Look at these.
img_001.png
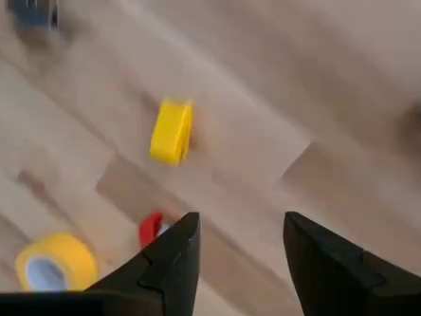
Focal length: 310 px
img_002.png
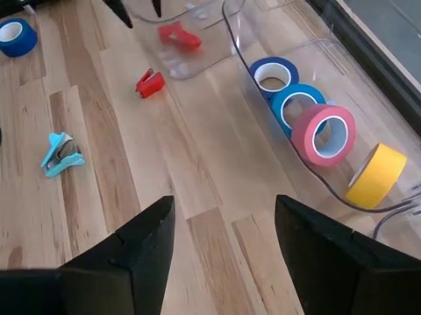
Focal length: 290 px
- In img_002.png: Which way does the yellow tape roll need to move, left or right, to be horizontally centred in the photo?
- Left
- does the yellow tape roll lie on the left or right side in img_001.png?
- Left
